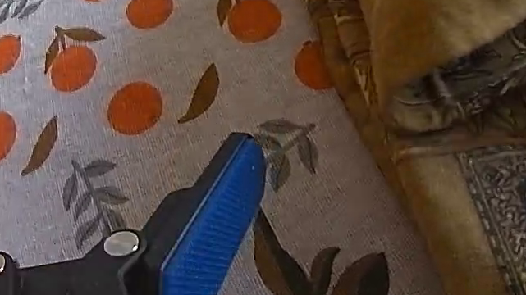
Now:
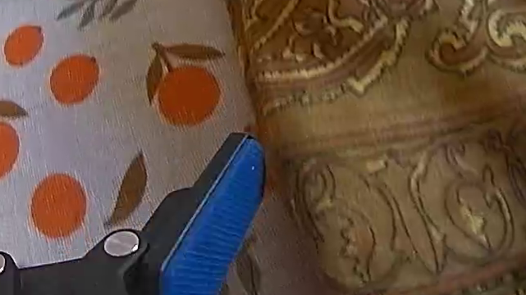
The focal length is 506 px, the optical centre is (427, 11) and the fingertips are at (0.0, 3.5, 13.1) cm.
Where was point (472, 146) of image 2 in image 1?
[501, 61]
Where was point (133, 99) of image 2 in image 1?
[205, 23]
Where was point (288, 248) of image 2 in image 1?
[342, 132]
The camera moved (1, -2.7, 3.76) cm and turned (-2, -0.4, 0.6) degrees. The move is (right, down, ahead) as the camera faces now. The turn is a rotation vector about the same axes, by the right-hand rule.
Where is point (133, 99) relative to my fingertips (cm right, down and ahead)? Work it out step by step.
Match in image 1: (205, 23)
Lens distortion: too large to triangulate
Depth by eye ≈ 13.0 cm
Right of the camera ≈ -8.7 cm
Down from the camera ≈ 2.6 cm
From the fingertips = (right, down, depth) − fingertips = (-8.7, 2.6, 13.0) − (0.0, 3.5, 13.1) = (-8.7, -0.9, -0.1) cm
Would closing now pinch that exact spot? no
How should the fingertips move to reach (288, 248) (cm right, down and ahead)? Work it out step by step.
Match in image 1: (342, 132)
Lens distortion: too large to triangulate
Depth by eye ≈ 11.2 cm
Right of the camera ≈ -3.4 cm
Down from the camera ≈ 5.9 cm
From the fingertips = (right, down, depth) − fingertips = (-3.4, 5.9, 11.2) − (0.0, 3.5, 13.1) = (-3.4, 2.4, -1.9) cm
Would closing now pinch that exact spot? no
